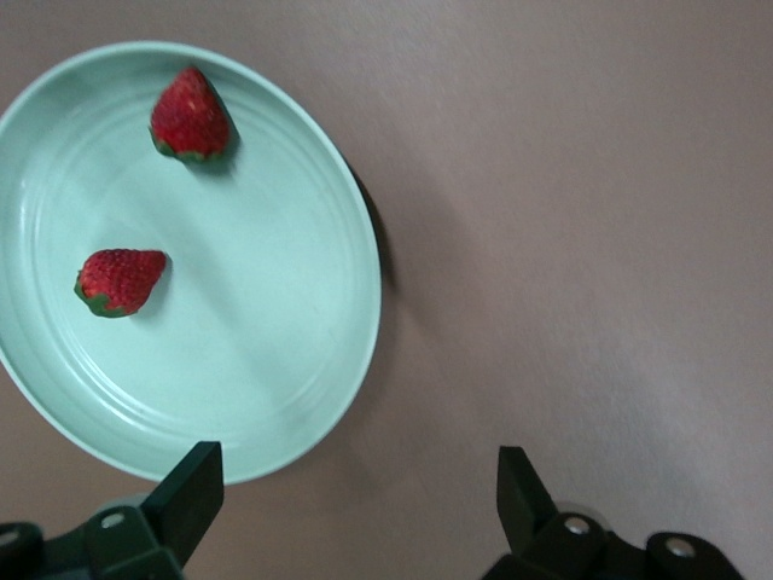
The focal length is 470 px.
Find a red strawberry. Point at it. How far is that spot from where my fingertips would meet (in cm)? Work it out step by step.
Where the fingertips would meet: pixel (360, 472), depth ≈ 16.4 cm
Red strawberry: pixel (116, 280), depth ≈ 20.6 cm
Forward = object depth - fingertip depth = 20.6 - 16.4 = 4.2 cm
Right of the fingertips ≈ -11.1 cm
Down from the fingertips ≈ -6.9 cm
Total distance = √(forward² + right² + down²) = √(4.2² + (-11.1)² + (-6.9)²) = 13.7 cm
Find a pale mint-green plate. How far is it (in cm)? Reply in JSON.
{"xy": [245, 353], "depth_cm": 23.3}
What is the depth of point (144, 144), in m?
0.22
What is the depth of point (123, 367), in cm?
24.3
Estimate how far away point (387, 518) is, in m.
0.25
